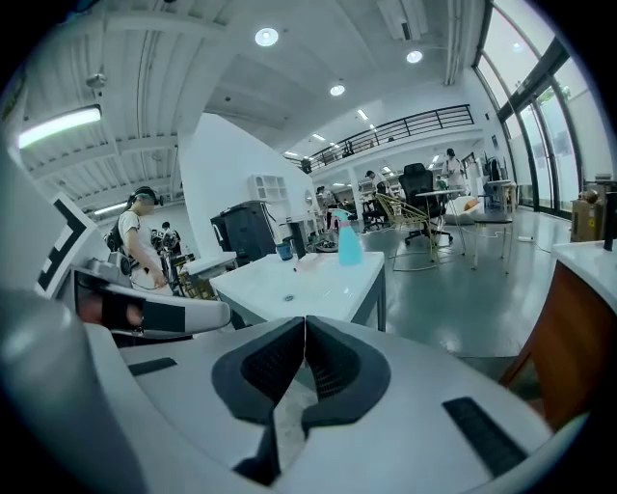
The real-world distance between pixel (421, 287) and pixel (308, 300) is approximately 41.6 inches.
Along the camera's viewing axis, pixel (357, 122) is 182.1 inches out.
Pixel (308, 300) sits 12.8 inches from the camera.
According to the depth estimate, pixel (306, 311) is 11.2 inches from the camera.
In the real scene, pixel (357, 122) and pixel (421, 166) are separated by 189.0 inches, point to point.
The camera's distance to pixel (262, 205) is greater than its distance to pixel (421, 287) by 42.4 inches.
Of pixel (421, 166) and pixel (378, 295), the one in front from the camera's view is pixel (378, 295).
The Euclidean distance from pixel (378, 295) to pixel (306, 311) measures 11.0 inches.
